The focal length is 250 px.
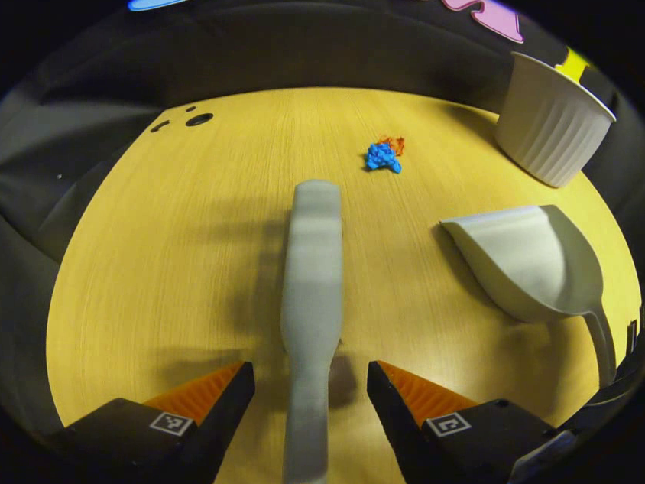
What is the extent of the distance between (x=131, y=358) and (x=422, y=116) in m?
0.567

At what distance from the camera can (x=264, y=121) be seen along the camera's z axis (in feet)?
1.091

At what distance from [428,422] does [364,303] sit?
12.6 centimetres

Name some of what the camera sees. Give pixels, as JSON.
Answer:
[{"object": "broom", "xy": [311, 283]}]

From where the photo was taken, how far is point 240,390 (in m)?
0.107

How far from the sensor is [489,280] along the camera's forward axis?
7.15 inches

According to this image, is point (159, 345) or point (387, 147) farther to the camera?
point (387, 147)

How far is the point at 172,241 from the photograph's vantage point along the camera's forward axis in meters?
0.210

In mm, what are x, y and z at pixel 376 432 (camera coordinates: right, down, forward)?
(44, 158, 125)

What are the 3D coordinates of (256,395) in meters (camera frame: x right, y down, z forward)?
(-0.046, 0.126, 0.139)

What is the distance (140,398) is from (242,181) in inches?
10.70

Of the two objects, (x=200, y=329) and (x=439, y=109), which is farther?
(x=439, y=109)

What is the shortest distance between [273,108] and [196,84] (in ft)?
0.683

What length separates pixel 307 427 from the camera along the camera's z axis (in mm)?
84

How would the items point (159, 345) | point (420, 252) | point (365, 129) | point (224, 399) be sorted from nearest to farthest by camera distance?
point (224, 399)
point (159, 345)
point (420, 252)
point (365, 129)

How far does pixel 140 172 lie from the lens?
0.896ft

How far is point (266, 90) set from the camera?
42.6 cm

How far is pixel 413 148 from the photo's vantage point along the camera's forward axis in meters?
0.304
